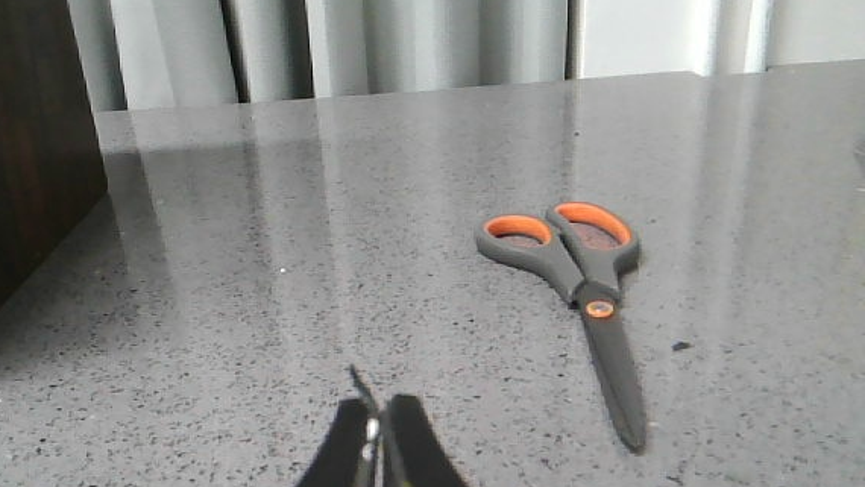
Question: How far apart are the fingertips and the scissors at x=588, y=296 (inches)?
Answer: 8.5 inches

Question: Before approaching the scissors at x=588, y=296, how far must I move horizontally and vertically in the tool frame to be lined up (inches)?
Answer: right 3.5 inches / down 2.4 inches

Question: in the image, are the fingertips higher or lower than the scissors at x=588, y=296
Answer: lower

